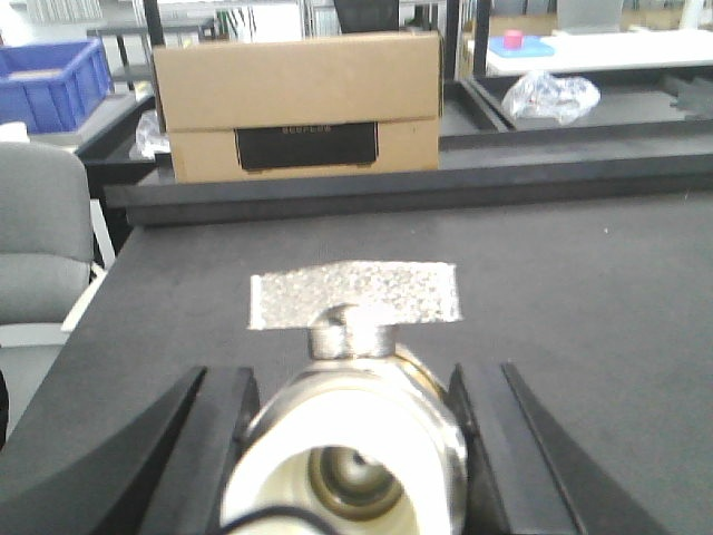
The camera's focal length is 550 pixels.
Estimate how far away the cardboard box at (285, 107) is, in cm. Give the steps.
Actual size ≈ 46.1 cm
Opposite edges: (165, 115), (441, 99)
Size in the image = sqrt((441 - 165)^2 + (115 - 99)^2) = 276 px
Depth = focal length * actual size / size in the image = 550 * 46.1 / 276 = 91.9 cm
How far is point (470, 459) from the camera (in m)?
0.091
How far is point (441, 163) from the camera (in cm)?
115.9
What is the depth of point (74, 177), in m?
1.118
